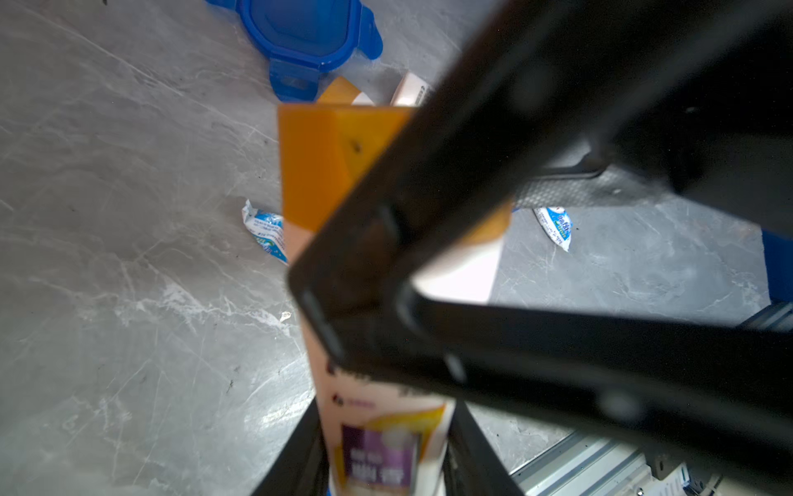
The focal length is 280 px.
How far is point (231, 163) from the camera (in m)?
0.190
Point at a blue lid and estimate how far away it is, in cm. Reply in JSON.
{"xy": [307, 33], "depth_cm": 19.9}
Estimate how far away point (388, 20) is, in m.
0.231
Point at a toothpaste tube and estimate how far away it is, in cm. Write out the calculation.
Position in the image: (265, 224)
Opposite edges: (259, 243), (277, 214)
Size in pixels = sqrt((277 - 259)^2 + (243 - 214)^2) = 34 px
True size ≈ 2.3 cm
Depth = focal length * true size / size in pixels = 280 * 2.3 / 34 = 18.9 cm
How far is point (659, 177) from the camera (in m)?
0.082
